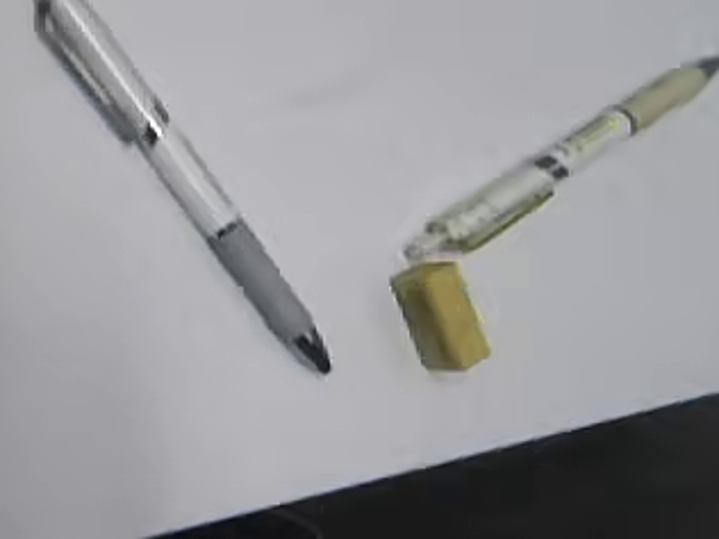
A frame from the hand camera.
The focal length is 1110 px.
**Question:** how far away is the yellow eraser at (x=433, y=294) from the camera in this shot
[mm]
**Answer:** 329 mm.

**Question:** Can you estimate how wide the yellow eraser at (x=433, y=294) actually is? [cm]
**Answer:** 2.0 cm.

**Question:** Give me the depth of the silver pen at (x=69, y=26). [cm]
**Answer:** 29.9 cm.

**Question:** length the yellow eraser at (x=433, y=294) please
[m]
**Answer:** 0.034 m.

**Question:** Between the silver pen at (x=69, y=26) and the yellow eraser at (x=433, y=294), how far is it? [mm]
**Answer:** 128 mm.

